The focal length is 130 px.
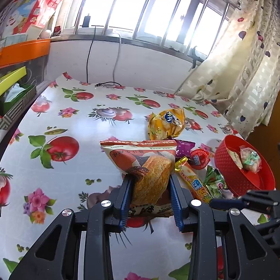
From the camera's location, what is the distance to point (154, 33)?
0.52m

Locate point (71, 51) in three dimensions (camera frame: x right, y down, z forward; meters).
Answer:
(-0.323, -0.406, 0.447)

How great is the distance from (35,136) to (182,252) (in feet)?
1.12

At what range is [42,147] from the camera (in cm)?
20.8

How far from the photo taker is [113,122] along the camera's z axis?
325mm

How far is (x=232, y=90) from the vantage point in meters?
0.51

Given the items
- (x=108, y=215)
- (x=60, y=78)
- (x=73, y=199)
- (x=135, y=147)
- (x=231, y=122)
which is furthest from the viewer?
(x=231, y=122)

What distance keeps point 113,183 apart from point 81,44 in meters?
0.60

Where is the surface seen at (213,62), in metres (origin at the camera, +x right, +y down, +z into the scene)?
(0.363, -0.399, 0.505)

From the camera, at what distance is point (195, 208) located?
0.07m

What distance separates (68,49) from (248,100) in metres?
1.12

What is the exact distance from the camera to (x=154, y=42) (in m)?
0.53

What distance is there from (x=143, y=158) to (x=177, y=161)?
161mm

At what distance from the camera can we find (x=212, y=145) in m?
0.36

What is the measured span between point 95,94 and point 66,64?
0.27 m

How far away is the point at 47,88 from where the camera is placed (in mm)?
330

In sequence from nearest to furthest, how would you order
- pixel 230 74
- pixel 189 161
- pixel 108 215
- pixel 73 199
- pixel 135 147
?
pixel 108 215 < pixel 135 147 < pixel 73 199 < pixel 189 161 < pixel 230 74

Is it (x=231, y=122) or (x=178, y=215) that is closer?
(x=178, y=215)

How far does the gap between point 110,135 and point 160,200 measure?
20.5 centimetres

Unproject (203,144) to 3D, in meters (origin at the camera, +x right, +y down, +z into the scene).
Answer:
(0.183, 0.011, 0.352)

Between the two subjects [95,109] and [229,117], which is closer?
[95,109]

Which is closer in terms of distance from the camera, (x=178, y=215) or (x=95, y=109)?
(x=178, y=215)

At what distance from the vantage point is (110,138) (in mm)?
275
